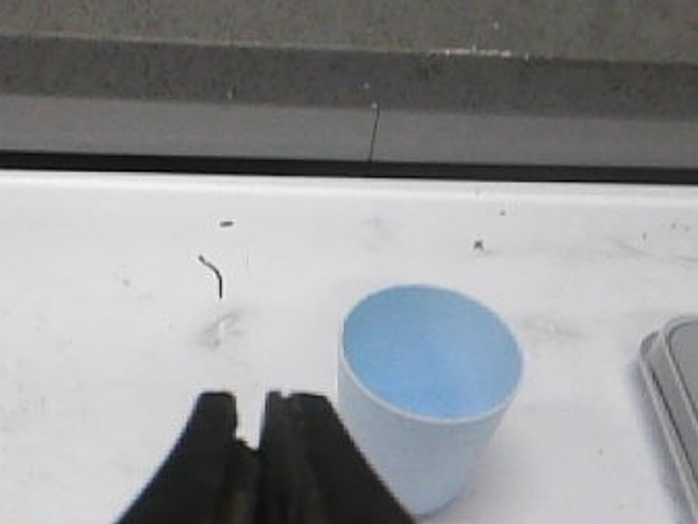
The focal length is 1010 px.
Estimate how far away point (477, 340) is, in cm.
44.2
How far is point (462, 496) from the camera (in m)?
0.460
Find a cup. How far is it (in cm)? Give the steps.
Pixel: (429, 359)
Endpoints: (341, 348), (492, 434)
Span in pixels = √((492 − 341)² + (434 − 348)²) = 174 px
Physical span ≈ 7.3 cm
Depth = focal length × physical span / span in pixels = 1010 × 7.3 / 174 = 42.4 cm
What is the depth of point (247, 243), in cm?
57.6
